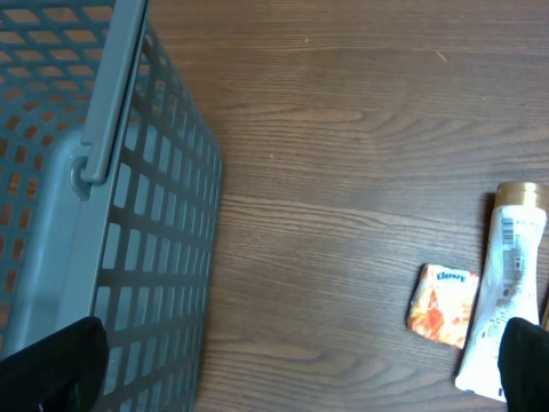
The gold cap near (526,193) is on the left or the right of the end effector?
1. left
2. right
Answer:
2
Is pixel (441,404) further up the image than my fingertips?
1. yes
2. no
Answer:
2
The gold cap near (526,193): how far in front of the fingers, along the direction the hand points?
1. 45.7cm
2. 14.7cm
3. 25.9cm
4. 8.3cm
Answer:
3
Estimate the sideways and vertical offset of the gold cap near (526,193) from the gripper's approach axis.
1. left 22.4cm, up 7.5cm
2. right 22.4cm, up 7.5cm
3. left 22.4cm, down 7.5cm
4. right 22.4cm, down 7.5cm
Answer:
4
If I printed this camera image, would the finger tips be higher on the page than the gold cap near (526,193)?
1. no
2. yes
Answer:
1
